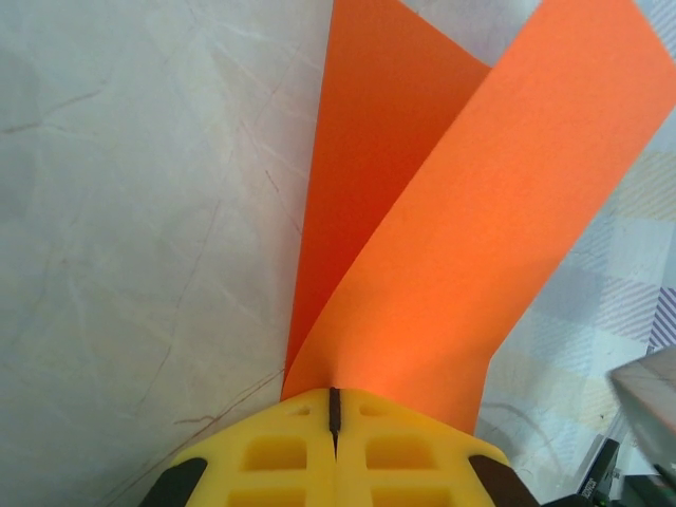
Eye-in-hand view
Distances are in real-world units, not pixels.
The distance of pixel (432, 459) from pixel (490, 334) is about 3.5 inches.
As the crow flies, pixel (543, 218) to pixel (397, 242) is 2.5 inches.
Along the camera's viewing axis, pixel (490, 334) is 5.7 inches out.
